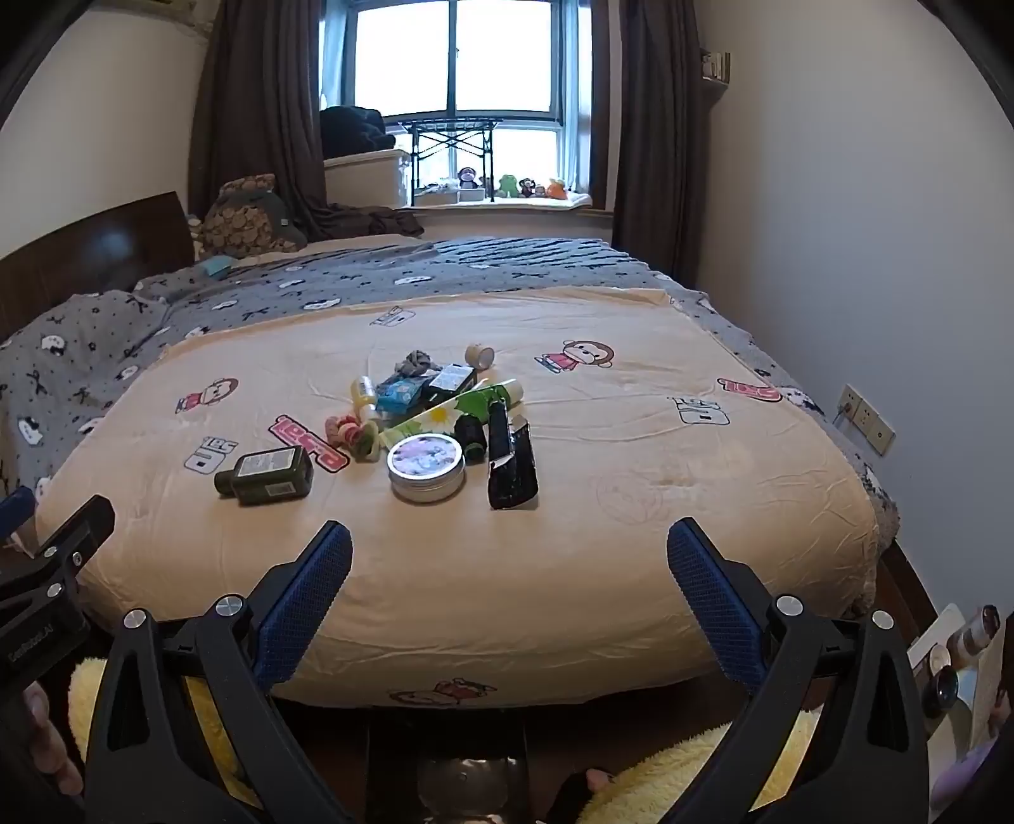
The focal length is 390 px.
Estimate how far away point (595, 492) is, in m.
0.335
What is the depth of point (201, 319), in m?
0.805
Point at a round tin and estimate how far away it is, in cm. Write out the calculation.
Position in the image: (424, 464)
Opposite edges: (389, 475), (463, 460)
Span in the image = √((463 − 389)² + (475 − 460)²) = 76 px
Actual span ≈ 6.5 cm
Distance from the camera = focal length × actual span ÷ span in the image = 390 × 6.5 ÷ 76 = 33.4 cm
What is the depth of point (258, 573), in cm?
26.4
